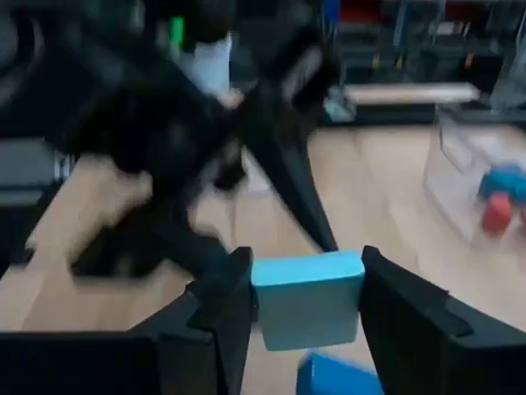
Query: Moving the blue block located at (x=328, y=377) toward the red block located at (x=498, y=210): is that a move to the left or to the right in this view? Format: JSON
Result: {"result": "right"}
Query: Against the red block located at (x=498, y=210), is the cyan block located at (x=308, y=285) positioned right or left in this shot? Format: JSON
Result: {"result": "left"}
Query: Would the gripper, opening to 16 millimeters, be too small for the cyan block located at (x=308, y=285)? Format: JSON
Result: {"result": true}
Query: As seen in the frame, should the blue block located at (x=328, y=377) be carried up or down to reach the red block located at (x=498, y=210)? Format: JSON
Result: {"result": "up"}
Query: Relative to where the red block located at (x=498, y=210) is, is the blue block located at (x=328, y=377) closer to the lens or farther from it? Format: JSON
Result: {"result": "closer"}
